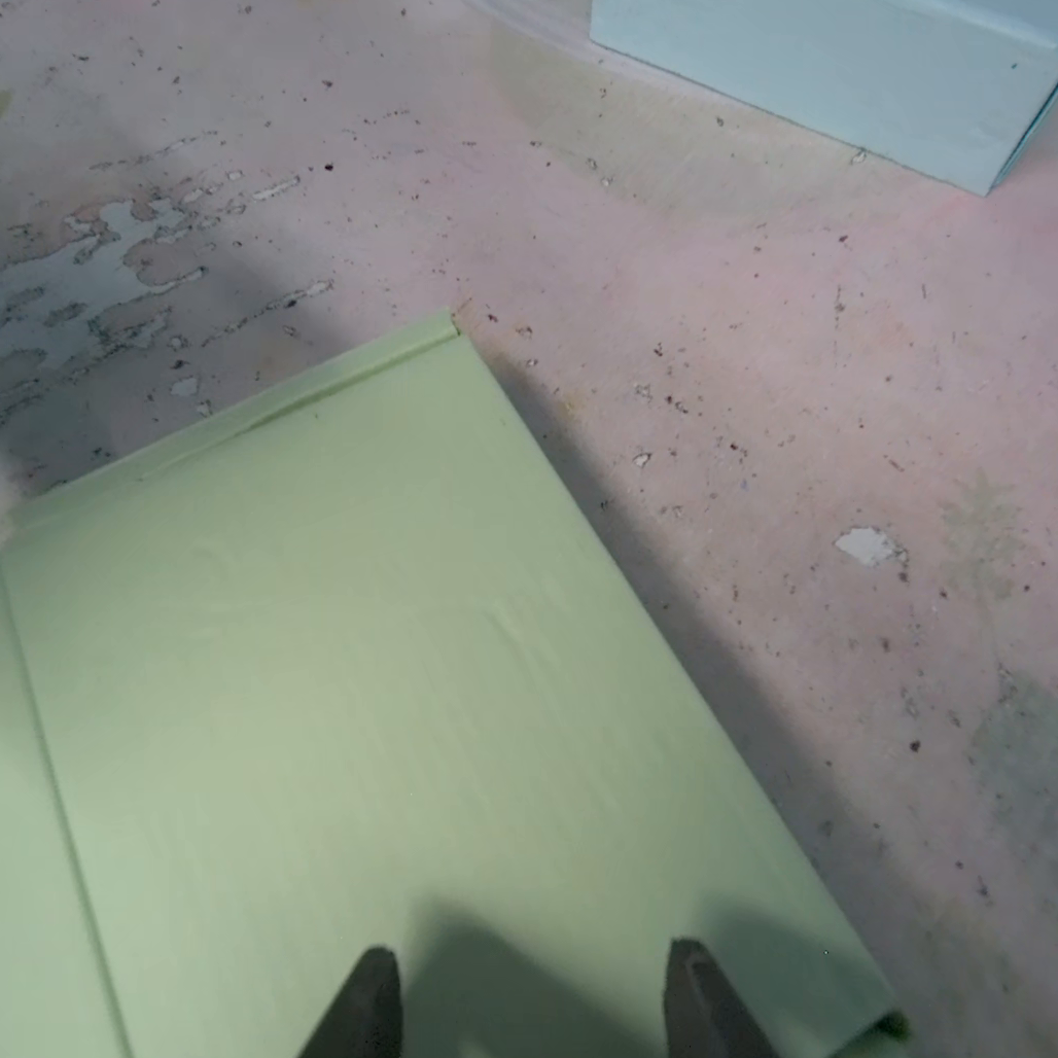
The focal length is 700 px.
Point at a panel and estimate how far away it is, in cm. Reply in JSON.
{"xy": [375, 684], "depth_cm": 12.2}
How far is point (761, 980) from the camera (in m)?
0.104
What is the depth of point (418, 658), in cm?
12.4
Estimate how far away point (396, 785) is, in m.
0.115
